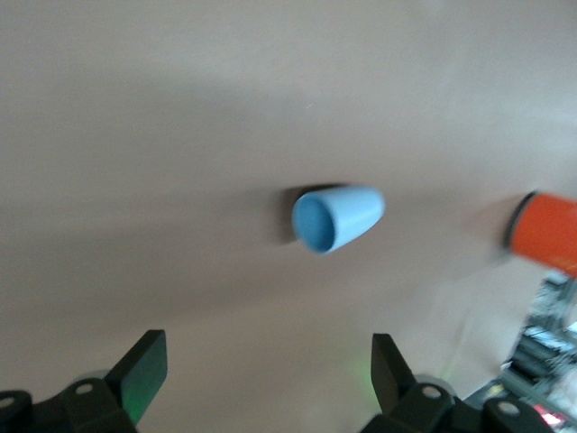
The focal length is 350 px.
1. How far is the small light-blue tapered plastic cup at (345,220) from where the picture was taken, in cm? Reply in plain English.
The camera is separated from the small light-blue tapered plastic cup at (345,220) by 41.3 centimetres.
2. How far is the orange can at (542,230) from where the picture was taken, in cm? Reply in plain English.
The camera is separated from the orange can at (542,230) by 84.2 centimetres.
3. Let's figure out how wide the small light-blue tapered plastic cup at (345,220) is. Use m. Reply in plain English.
To grasp the small light-blue tapered plastic cup at (345,220), the gripper must open about 0.073 metres.
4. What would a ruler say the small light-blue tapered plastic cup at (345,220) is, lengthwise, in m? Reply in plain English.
The overall length of the small light-blue tapered plastic cup at (345,220) works out to 0.126 metres.
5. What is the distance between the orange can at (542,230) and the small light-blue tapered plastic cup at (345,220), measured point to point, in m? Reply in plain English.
The straight-line distance between the orange can at (542,230) and the small light-blue tapered plastic cup at (345,220) is 0.696 metres.
